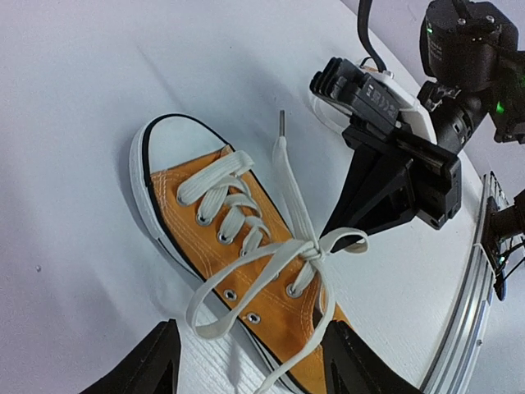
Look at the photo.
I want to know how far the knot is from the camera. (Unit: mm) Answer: Looks like 157 mm.
